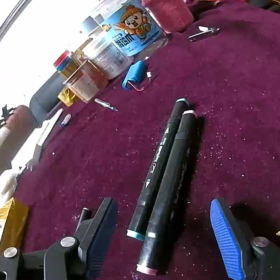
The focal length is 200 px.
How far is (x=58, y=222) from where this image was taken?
0.248 m

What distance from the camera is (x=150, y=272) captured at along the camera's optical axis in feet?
0.372

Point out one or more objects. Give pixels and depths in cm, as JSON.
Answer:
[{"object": "blue battery pack", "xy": [135, 74], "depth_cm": 34.4}, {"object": "small clip", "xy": [203, 33], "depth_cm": 29.8}, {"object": "yellow box", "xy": [1, 235], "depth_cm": 27.1}, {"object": "pink-sleeved bottle", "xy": [164, 6], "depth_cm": 35.6}]

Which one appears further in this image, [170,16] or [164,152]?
[170,16]

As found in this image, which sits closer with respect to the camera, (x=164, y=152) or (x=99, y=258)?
(x=99, y=258)

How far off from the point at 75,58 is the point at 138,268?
1.447 ft

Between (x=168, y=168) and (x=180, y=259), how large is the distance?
7.0 cm

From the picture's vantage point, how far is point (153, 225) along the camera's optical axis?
131mm

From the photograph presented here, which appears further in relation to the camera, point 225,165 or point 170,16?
point 170,16

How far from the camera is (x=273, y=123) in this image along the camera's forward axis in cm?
12.9

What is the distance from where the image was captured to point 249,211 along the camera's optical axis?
106 mm

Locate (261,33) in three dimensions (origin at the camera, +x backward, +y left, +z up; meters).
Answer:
(-0.195, -0.146, 0.136)

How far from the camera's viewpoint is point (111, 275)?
14.1cm

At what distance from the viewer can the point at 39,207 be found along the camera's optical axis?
32.5 cm

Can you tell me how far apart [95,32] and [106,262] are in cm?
53.8

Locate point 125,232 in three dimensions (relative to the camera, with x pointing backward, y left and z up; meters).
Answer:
(-0.162, 0.014, -0.079)

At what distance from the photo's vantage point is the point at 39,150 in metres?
0.522

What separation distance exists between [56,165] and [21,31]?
1.732 m
